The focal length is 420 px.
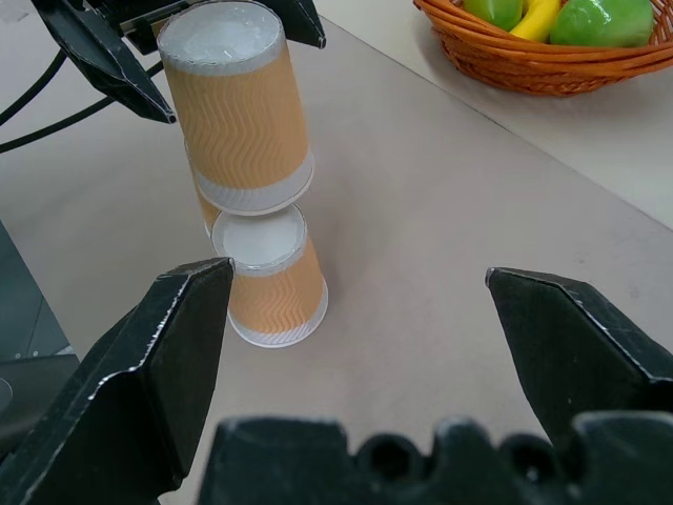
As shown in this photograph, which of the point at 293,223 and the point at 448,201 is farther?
the point at 448,201

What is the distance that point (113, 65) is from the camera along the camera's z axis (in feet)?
0.469

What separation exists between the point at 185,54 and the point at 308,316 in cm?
16.8

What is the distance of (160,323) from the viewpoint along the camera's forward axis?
0.064 m

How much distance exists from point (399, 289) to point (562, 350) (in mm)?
222

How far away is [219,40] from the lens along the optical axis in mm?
166

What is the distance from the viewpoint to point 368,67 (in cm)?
43.6

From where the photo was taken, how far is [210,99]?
0.168 metres

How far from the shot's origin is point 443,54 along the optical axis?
446 millimetres

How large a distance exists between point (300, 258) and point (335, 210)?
0.116 meters

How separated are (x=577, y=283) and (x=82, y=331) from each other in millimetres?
296

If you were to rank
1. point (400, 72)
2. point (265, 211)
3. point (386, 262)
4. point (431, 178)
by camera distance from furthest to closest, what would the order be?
point (400, 72), point (431, 178), point (386, 262), point (265, 211)

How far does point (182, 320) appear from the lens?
0.068m

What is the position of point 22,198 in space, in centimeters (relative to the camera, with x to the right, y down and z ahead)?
(-25.5, -4.3, 33.9)

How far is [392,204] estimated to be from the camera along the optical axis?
13.34 inches

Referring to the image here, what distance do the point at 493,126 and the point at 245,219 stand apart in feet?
0.897

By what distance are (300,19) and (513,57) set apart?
9.16 inches

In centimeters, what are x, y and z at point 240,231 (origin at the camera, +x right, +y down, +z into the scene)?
(-4.9, -1.0, 22.4)

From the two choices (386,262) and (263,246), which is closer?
(263,246)

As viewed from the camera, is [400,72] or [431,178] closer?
[431,178]

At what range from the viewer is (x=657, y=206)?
13.17 inches

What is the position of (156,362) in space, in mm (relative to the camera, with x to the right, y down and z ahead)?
(-25, 16, 59)

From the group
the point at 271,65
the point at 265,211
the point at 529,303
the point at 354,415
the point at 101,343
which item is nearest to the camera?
the point at 101,343
